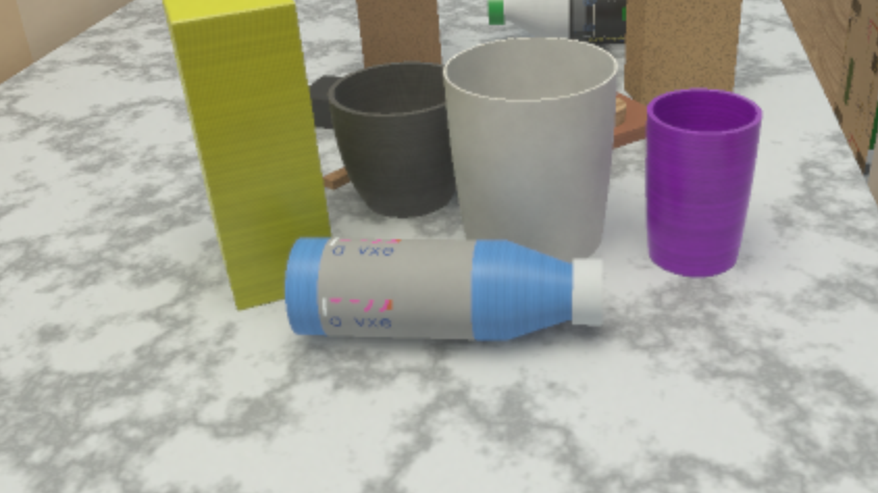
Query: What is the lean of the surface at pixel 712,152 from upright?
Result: about 1°
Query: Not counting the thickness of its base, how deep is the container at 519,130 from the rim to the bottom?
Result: about 0.095 m
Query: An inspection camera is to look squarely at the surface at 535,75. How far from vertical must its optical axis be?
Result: about 88°
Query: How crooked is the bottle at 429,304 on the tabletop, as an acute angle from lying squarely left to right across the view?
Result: about 8°
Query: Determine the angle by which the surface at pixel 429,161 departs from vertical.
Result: about 7°
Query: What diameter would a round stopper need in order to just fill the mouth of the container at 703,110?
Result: about 0.049 m
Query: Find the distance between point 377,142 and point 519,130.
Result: about 0.097 m
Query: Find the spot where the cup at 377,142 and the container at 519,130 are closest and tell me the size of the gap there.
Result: about 0.005 m
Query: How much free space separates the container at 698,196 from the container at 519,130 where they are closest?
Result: about 0.016 m
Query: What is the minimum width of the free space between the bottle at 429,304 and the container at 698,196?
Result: about 0.048 m
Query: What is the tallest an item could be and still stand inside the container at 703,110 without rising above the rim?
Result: about 0.078 m
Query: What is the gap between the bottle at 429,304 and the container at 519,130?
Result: about 0.024 m
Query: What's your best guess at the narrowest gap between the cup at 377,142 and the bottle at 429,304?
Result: about 0.068 m
